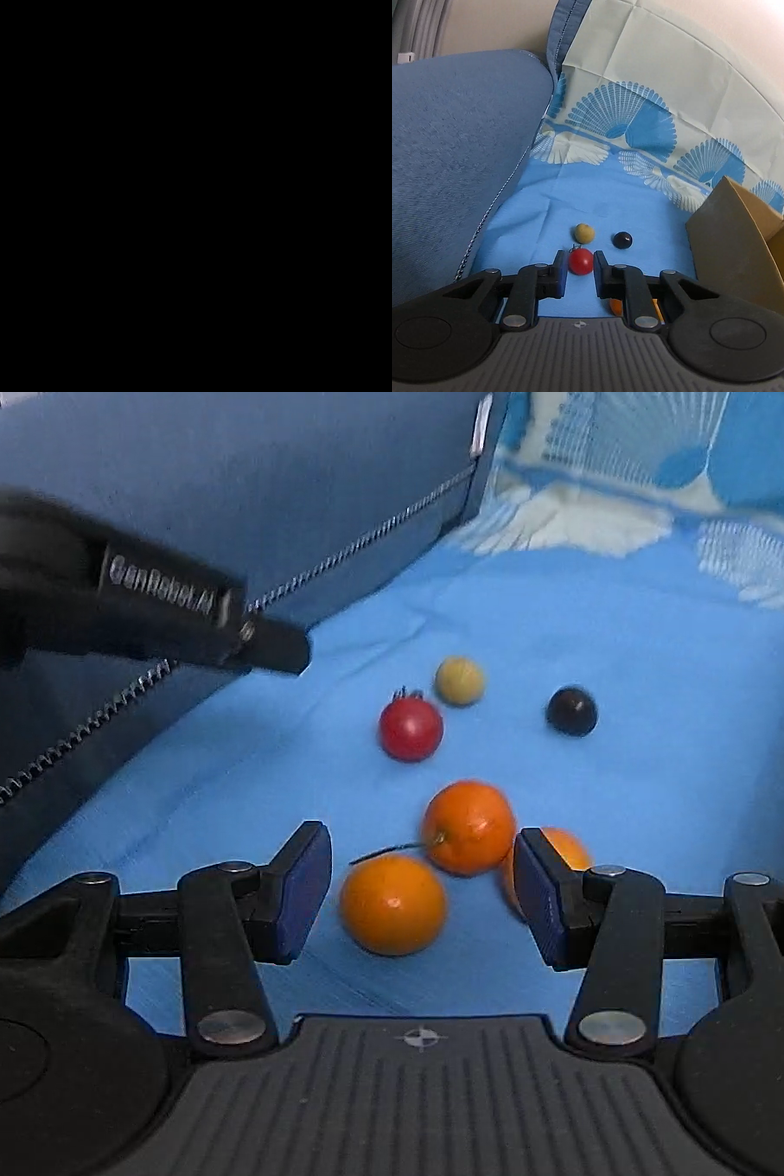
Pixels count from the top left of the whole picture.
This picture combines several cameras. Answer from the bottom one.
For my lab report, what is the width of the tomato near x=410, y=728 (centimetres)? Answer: 3.2 centimeters.
